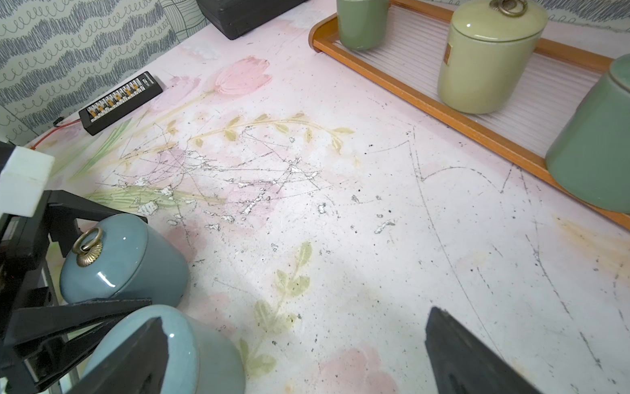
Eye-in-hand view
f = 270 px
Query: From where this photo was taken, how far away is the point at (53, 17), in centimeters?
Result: 43.5 centimetres
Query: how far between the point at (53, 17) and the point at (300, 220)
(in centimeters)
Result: 57.9 centimetres
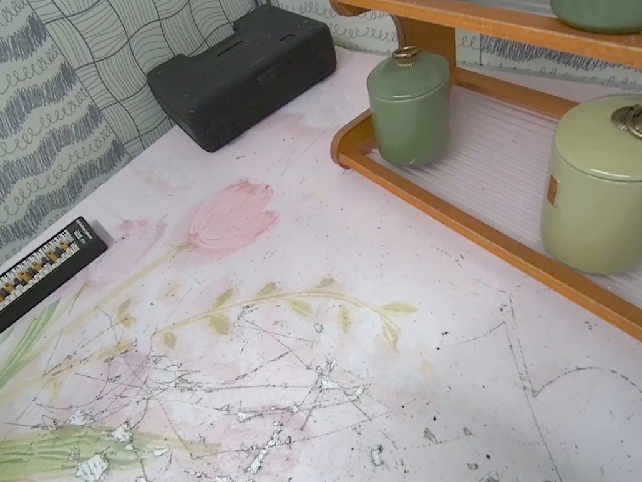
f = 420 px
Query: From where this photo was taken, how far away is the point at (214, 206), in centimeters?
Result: 50.5 centimetres
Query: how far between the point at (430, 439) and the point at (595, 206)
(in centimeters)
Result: 17.5 centimetres
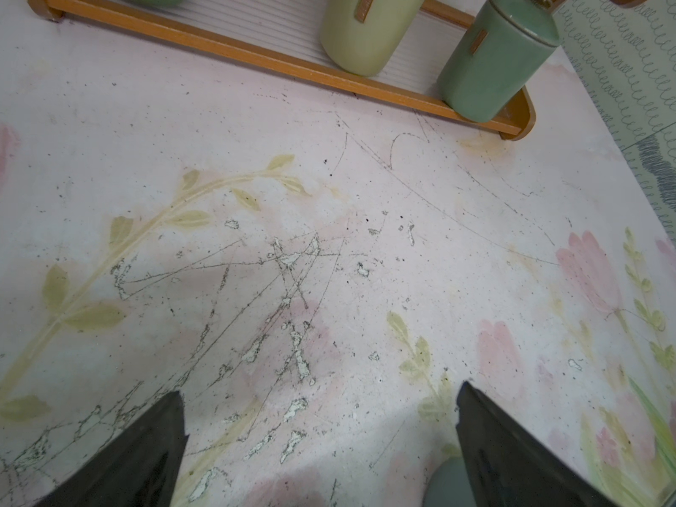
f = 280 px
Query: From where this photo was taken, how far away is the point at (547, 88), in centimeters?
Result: 49.0 centimetres
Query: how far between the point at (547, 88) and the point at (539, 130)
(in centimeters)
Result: 11.7 centimetres
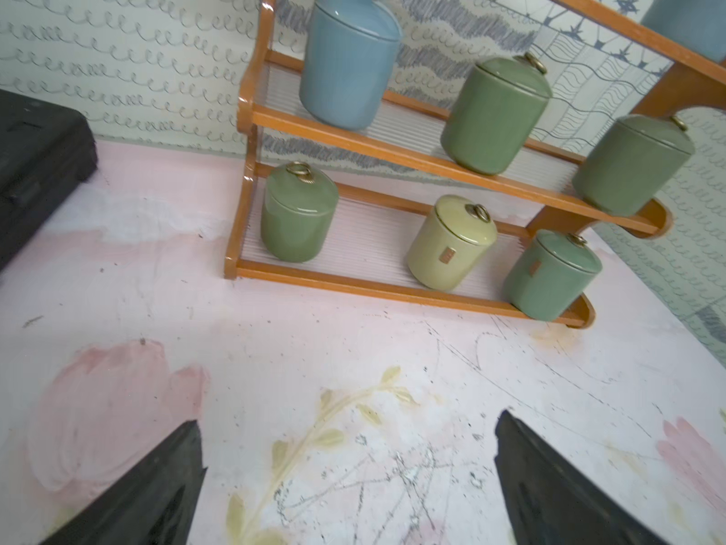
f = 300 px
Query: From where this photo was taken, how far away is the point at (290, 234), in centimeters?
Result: 30.6 centimetres
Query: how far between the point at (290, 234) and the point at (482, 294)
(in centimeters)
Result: 27.6 centimetres
